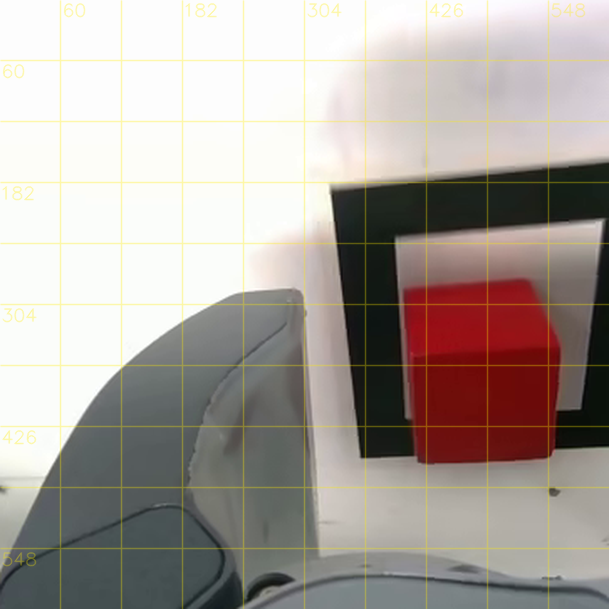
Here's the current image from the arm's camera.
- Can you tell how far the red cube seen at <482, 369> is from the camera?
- 7.1 in
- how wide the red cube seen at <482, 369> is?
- 1.6 in
